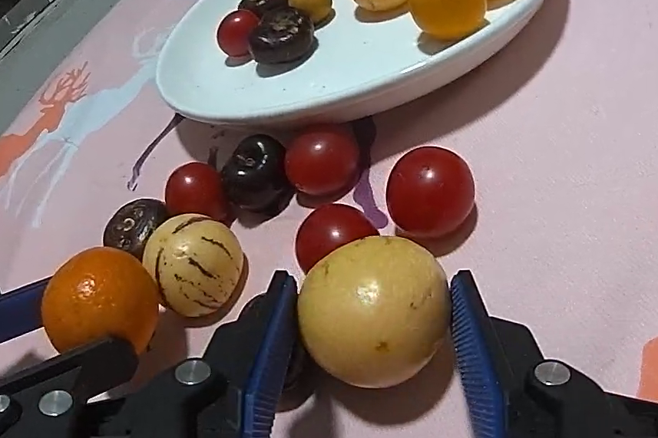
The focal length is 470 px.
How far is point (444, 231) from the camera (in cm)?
15.4
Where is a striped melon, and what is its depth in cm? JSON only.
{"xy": [193, 268], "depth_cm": 16.0}
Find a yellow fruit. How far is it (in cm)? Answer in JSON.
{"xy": [374, 311], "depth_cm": 10.8}
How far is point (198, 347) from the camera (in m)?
0.16
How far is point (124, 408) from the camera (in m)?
0.07
